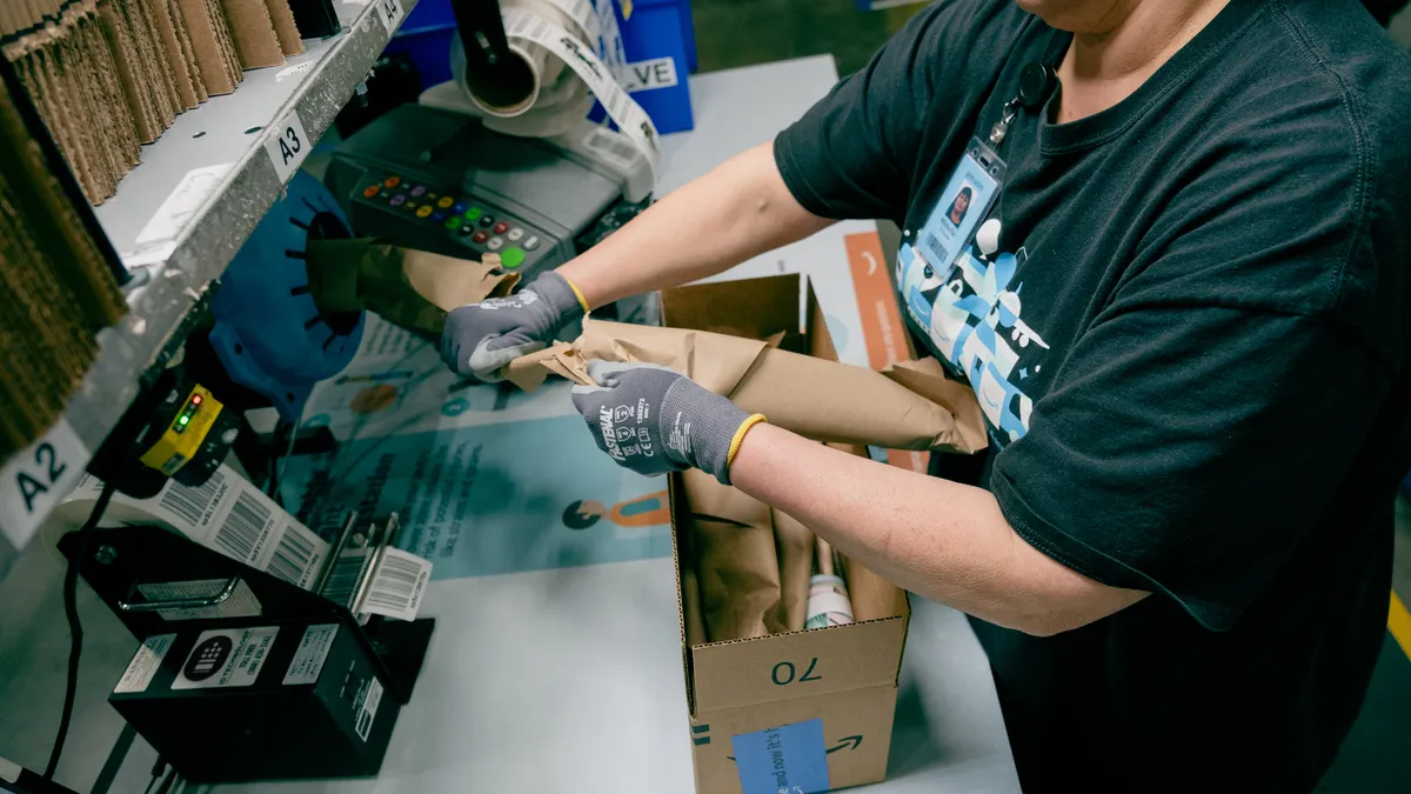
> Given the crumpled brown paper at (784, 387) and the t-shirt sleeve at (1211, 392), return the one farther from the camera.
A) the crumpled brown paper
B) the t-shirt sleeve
A
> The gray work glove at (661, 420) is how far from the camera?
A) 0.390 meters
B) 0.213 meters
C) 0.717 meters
C
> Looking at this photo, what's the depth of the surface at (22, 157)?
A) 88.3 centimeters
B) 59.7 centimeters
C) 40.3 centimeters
C
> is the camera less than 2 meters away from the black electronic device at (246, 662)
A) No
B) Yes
B
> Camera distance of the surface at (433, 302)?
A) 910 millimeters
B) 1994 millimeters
A
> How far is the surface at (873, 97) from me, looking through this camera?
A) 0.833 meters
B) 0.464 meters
A
